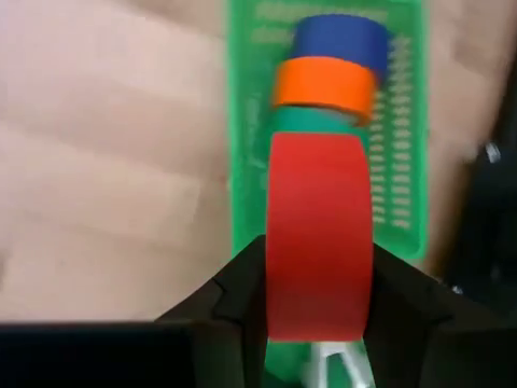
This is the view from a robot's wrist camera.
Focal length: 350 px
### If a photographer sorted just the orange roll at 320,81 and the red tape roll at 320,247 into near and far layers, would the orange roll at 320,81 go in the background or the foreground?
The background.

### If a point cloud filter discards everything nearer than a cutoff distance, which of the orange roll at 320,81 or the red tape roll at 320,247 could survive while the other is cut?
The orange roll.

